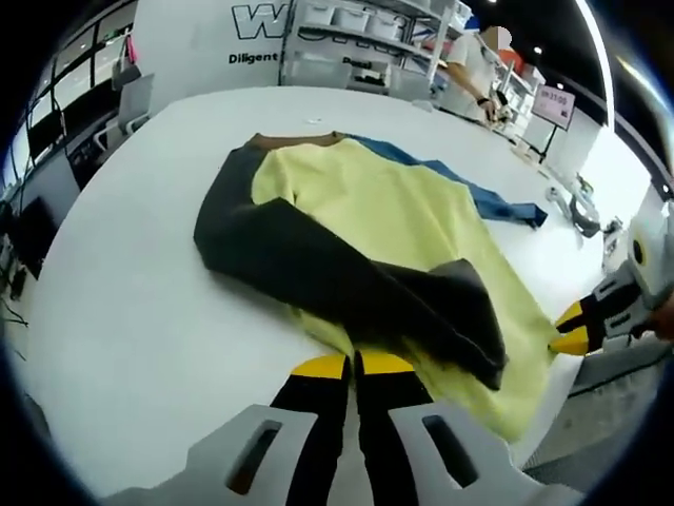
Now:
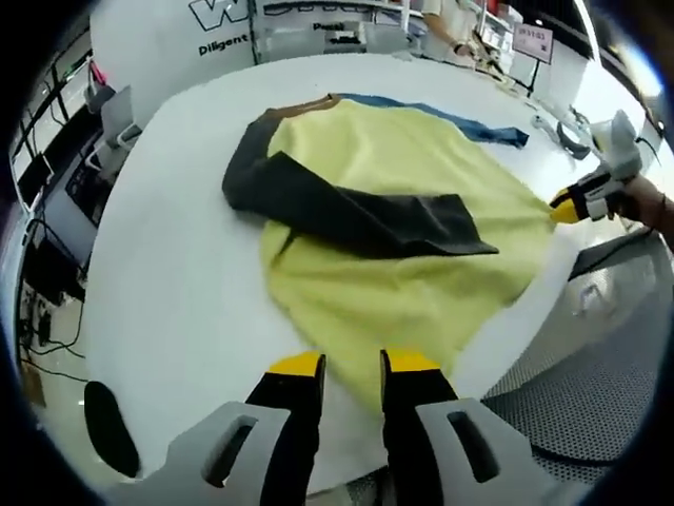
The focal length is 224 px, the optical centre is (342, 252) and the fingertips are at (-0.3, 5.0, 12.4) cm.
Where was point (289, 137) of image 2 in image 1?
[274, 173]
